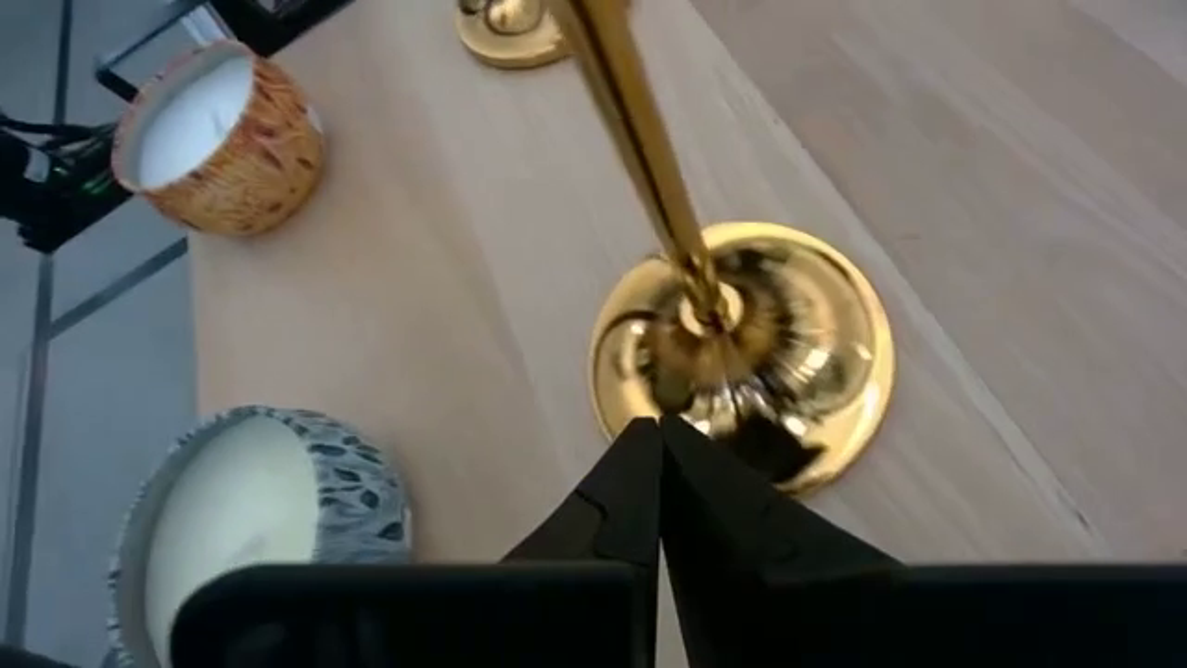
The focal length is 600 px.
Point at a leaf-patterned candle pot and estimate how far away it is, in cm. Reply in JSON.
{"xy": [219, 147], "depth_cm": 17.8}
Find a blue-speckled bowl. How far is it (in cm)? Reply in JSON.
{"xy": [364, 537], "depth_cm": 13.8}
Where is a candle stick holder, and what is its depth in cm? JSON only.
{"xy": [739, 344], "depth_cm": 13.1}
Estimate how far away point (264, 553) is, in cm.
13.5
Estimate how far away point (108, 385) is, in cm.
162.1
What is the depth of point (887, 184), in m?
0.295
